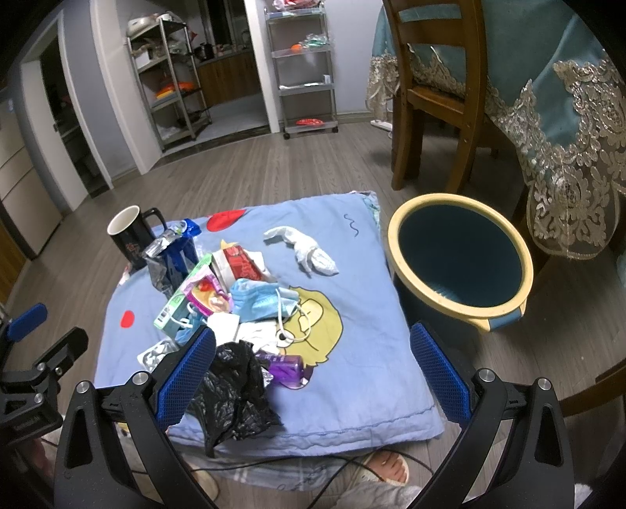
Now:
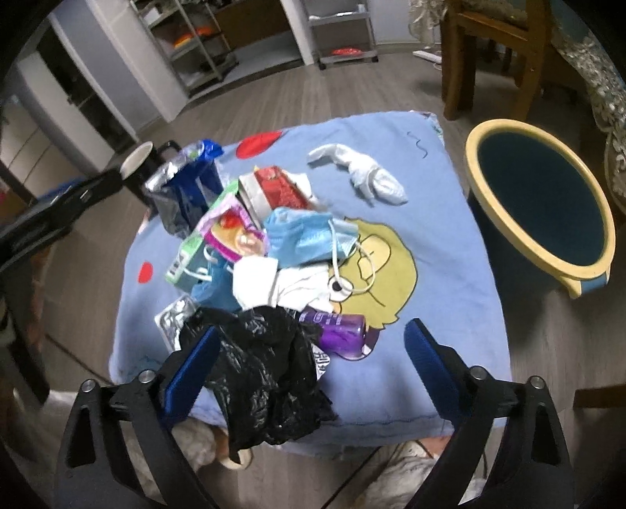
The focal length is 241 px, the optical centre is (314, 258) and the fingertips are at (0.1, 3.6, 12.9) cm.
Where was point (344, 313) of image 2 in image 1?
[287, 354]
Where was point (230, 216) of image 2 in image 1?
[205, 282]
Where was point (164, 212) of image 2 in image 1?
[154, 273]
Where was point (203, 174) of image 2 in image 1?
[185, 247]
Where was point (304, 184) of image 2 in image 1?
[259, 261]
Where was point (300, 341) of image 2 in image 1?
[253, 362]
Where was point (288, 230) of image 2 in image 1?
[247, 295]
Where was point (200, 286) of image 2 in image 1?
[183, 332]
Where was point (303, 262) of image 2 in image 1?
[257, 318]
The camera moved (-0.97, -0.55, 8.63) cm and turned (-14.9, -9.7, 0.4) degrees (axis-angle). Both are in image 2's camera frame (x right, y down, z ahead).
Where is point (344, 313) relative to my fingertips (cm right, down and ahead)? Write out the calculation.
Match in image 1: (287, 354)
Lens distortion: too large to triangulate
Depth by eye: about 19.3 cm
Right of the camera = (x - centre x) * depth / focal length = (344 - 314) * 19.3 / 241 = 2.4 cm
Down from the camera = (y - centre y) * depth / focal length = (313 - 258) * 19.3 / 241 = 4.4 cm
Offset = (right, down, depth) - fingertips = (2.4, 4.4, 19.3) - (0.1, 3.6, 12.9) = (2.3, 0.8, 6.4) cm
Between the fingers? no
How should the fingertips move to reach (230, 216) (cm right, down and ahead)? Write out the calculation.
Match in image 1: (205, 282)
Lens distortion: too large to triangulate
Depth by eye: about 20.9 cm
Right of the camera: about -7.7 cm
Down from the camera: about -3.8 cm
Offset = (right, down, depth) - fingertips = (-7.7, -3.8, 20.9) - (0.1, 3.6, 12.9) = (-7.8, -7.4, 8.0) cm
Between the fingers? no
